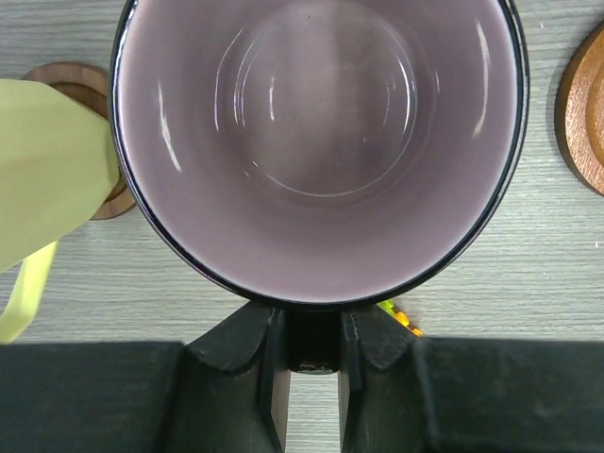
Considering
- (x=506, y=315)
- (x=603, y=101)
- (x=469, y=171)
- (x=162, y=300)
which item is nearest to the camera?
(x=469, y=171)

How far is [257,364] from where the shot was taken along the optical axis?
0.232 ft

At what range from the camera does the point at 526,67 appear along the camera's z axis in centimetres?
7.9

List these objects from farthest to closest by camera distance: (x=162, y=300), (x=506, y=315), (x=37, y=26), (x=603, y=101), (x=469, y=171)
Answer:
(x=162, y=300), (x=506, y=315), (x=37, y=26), (x=603, y=101), (x=469, y=171)

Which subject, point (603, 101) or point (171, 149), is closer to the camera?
point (171, 149)

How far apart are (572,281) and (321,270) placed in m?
0.207

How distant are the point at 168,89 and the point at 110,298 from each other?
0.215m

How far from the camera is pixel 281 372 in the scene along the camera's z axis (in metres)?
0.106

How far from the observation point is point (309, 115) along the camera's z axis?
17.9 cm

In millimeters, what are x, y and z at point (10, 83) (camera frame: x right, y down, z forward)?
(-125, -61, 179)

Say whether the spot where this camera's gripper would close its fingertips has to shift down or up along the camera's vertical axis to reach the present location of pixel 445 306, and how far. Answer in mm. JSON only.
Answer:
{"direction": "down", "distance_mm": 32}

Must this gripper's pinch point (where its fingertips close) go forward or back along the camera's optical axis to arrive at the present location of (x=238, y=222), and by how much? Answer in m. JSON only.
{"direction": "back", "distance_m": 0.025}

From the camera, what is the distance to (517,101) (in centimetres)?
8.1

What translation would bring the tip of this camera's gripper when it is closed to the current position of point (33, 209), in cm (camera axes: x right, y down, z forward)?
(-10.7, -2.5, 1.0)

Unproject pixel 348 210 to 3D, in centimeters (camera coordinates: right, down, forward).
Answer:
(1.7, -0.5, 14.3)

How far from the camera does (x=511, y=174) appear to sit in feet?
0.283

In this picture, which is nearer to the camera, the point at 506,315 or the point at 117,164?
the point at 117,164

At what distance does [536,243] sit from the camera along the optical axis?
0.774 ft

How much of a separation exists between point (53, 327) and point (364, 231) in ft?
0.869

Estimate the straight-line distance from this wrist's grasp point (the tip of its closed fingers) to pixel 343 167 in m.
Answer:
0.055

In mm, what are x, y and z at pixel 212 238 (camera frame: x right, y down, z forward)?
(-24, 3, 111)

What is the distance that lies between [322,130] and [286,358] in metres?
0.103

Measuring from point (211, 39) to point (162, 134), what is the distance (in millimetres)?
32

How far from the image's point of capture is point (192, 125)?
11.9cm

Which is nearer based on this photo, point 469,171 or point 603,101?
point 469,171

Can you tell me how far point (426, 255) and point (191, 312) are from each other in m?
0.213

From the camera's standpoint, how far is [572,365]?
1.23 inches
